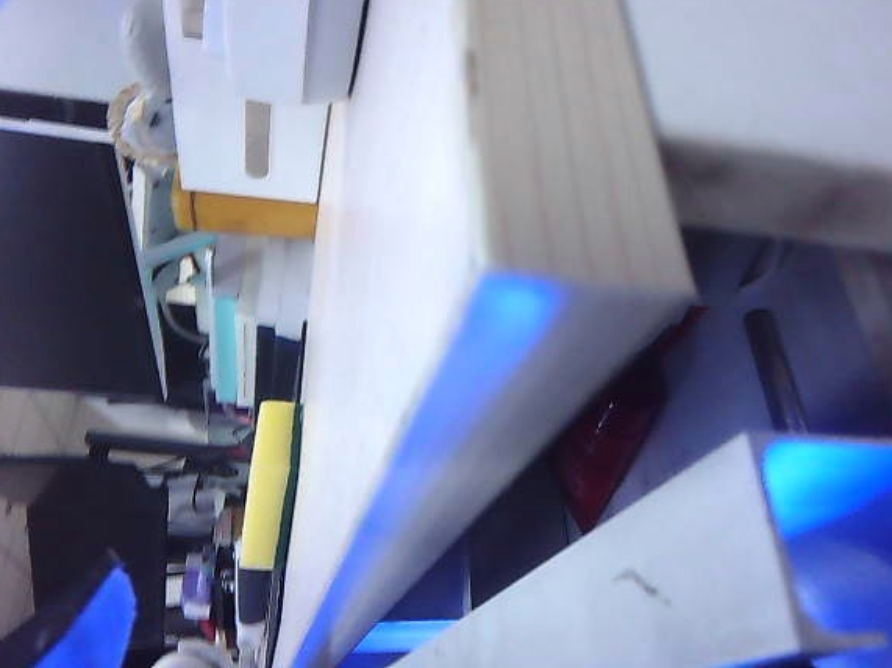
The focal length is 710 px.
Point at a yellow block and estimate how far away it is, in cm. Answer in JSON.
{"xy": [274, 434], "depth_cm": 50.3}
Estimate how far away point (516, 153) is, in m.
0.078
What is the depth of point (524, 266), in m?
0.070
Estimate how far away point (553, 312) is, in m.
0.075
